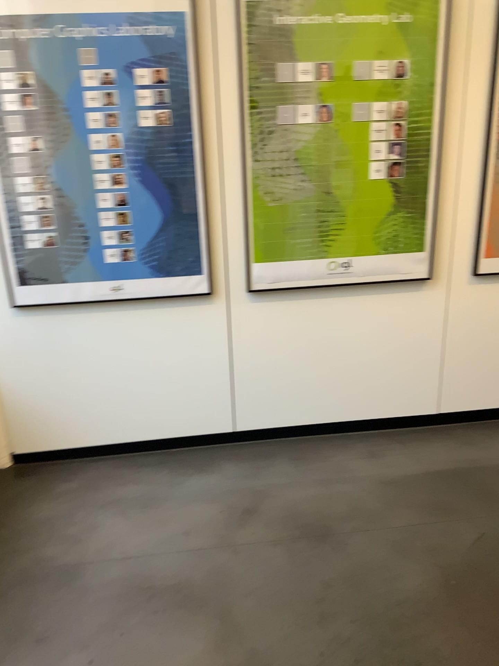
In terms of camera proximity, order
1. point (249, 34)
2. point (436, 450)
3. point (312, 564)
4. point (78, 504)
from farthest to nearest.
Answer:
point (436, 450) → point (78, 504) → point (249, 34) → point (312, 564)

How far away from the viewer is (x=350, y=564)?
6.86ft

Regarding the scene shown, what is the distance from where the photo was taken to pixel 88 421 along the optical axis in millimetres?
2840

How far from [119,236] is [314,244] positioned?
36.0 inches

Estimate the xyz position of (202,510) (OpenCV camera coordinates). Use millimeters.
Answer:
(-202, 811, 2443)

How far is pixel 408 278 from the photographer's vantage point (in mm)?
2758

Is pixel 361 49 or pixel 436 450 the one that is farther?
pixel 436 450

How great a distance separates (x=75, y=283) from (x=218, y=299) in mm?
676

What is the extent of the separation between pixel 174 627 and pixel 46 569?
1.96ft

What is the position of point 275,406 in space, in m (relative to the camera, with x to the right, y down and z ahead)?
(0.14, 0.43, 2.94)

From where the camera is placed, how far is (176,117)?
240 centimetres

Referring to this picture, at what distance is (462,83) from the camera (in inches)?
98.7

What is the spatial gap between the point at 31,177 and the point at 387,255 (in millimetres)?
1678

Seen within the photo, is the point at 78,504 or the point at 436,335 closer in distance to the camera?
the point at 78,504

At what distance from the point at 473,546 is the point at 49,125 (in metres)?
2.44

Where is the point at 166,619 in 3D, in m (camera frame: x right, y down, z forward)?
(-0.28, 0.99, 1.88)

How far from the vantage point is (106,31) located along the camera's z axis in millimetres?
2266

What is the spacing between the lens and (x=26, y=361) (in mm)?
2709

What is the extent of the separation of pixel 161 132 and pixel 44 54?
55 cm

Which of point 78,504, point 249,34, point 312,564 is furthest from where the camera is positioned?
point 78,504

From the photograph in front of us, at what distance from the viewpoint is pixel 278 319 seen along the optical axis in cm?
278

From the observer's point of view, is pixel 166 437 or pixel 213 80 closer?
pixel 213 80

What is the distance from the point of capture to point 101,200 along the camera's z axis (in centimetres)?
247
